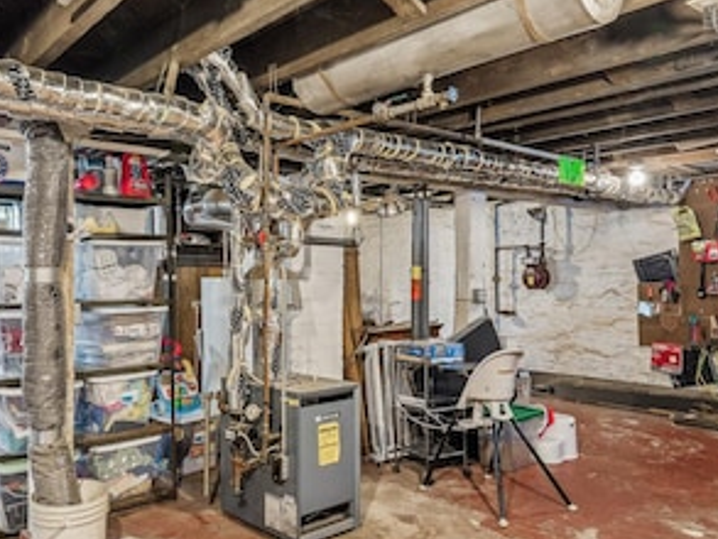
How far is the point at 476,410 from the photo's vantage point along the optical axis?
3625 mm

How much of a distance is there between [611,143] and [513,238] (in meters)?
2.57

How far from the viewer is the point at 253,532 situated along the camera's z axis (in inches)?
127

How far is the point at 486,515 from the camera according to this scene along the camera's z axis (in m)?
3.65

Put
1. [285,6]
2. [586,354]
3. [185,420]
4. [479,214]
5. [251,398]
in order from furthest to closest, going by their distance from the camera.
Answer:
[586,354] → [479,214] → [185,420] → [251,398] → [285,6]

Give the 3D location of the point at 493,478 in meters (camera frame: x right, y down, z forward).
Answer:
(0.87, 1.44, 4.37)

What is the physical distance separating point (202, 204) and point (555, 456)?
3157mm

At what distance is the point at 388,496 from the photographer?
12.8ft

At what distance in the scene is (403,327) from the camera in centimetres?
549

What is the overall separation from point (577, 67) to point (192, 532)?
120 inches

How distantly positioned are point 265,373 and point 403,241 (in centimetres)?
586

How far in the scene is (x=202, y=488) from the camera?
384cm

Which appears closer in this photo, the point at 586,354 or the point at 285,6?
the point at 285,6

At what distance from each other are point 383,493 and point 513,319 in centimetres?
429

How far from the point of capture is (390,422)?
180 inches

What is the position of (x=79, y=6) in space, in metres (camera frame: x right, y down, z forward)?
(-1.06, -0.99, 2.18)

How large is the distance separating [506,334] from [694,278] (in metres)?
2.00

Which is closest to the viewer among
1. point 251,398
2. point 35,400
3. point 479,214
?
point 35,400

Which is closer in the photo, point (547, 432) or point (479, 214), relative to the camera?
point (547, 432)

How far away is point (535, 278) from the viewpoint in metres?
7.48

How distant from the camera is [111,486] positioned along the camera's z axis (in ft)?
10.9

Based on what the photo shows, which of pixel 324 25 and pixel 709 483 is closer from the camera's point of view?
pixel 324 25

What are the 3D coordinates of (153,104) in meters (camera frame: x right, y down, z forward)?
(-0.93, -0.74, 2.62)
